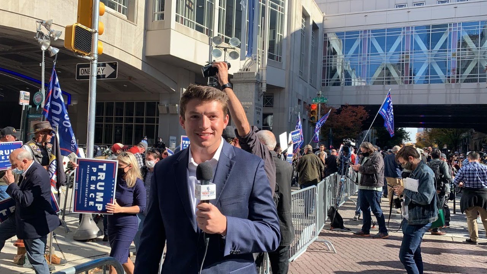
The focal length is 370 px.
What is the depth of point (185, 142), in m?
9.21
